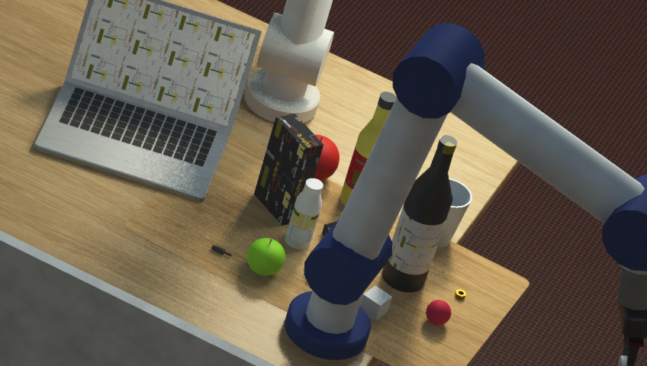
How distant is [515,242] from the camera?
6414mm

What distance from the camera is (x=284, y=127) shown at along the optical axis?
4.853 m

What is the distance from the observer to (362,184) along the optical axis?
14.767 ft

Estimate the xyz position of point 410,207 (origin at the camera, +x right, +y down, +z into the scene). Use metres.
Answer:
(0.146, 0.040, 4.763)

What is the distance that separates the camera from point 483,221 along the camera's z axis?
21.156 feet

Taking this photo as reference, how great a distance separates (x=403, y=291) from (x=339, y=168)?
1.085 feet

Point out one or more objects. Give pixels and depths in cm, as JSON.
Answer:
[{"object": "cube", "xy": [375, 303], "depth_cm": 475.9}, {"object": "ball", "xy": [438, 312], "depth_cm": 477.9}]

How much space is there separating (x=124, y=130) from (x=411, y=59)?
0.848 meters

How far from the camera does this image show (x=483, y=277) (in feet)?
16.204

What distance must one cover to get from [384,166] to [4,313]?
63.0cm

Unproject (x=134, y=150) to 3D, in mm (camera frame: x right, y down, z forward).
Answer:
(-328, -56, 4968)

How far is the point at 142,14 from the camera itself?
16.582 ft

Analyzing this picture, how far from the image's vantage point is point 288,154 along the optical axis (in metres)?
4.860

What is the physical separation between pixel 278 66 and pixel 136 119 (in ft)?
0.896

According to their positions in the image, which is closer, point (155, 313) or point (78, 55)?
point (155, 313)

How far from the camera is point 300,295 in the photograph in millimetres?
4728

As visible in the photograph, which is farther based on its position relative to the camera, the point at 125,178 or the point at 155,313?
the point at 125,178
